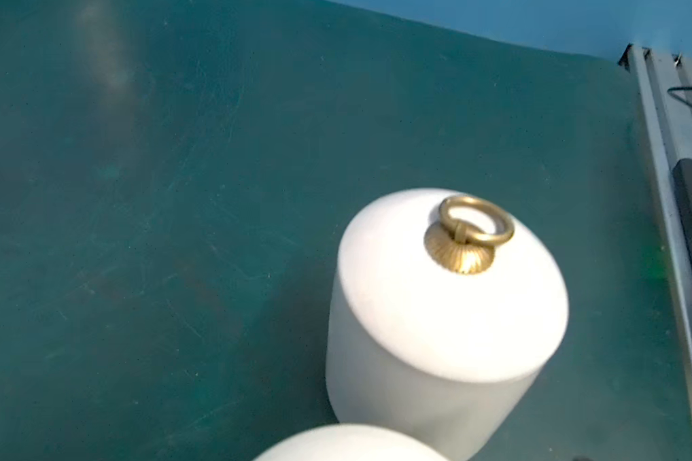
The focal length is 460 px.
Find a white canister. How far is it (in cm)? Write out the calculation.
Location: (449, 306)
Edge pixels: (334, 282), (547, 359)
Size in pixels = sqrt((547 - 334)**2 + (359 - 282)**2) = 226 px
Real size ~ 6.5 cm
Distance = focal length * real size / size in pixels = 460 * 6.5 / 226 = 13.2 cm
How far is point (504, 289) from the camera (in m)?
0.14
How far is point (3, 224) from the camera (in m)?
0.23
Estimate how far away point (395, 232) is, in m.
0.15
